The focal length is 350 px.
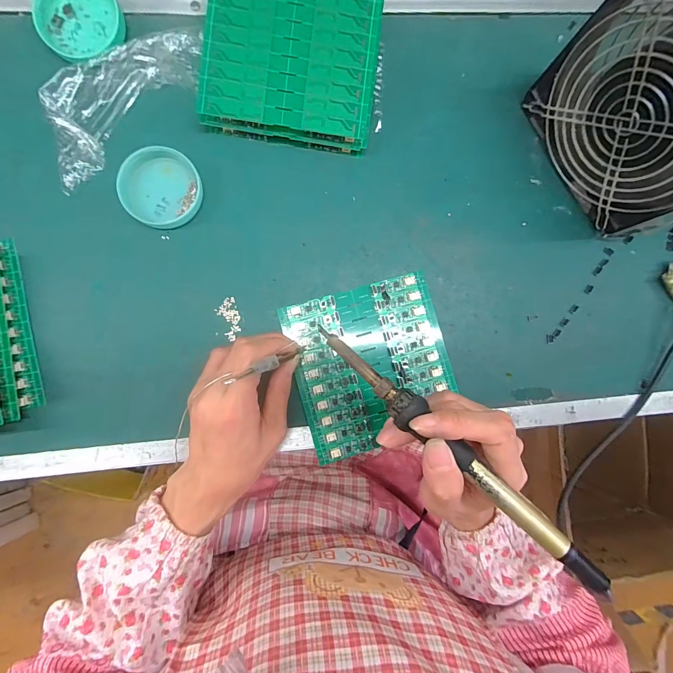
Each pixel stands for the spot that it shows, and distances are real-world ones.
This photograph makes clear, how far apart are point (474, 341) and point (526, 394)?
0.229 ft

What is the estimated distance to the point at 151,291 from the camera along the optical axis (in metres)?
0.302

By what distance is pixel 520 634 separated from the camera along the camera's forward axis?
0.957 feet

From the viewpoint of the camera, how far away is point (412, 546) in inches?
15.71

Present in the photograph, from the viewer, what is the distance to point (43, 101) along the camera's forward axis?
0.927ft

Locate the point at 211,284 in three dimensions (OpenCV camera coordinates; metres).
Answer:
(-0.110, -0.046, 0.305)

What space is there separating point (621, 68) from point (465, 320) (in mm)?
204

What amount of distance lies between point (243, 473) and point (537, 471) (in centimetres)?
64.6

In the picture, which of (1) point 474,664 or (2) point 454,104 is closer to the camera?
(1) point 474,664

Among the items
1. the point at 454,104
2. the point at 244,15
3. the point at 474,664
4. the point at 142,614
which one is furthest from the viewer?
the point at 454,104

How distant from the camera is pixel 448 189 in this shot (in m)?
0.321

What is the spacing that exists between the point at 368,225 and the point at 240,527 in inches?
13.45

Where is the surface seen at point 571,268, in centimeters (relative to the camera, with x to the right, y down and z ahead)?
(22.2, -6.4, 32.8)

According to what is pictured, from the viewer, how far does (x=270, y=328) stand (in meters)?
0.304

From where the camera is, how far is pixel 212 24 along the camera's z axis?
274mm

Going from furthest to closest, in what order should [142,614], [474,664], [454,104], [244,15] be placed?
1. [454,104]
2. [244,15]
3. [142,614]
4. [474,664]

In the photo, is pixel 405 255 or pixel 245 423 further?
pixel 405 255

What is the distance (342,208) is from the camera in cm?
31.2

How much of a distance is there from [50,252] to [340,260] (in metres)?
0.245

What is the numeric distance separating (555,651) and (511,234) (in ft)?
1.150

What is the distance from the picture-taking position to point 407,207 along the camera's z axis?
0.317 m

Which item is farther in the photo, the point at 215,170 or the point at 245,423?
the point at 215,170

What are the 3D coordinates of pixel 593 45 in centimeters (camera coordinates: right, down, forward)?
(18.5, -20.9, 25.0)
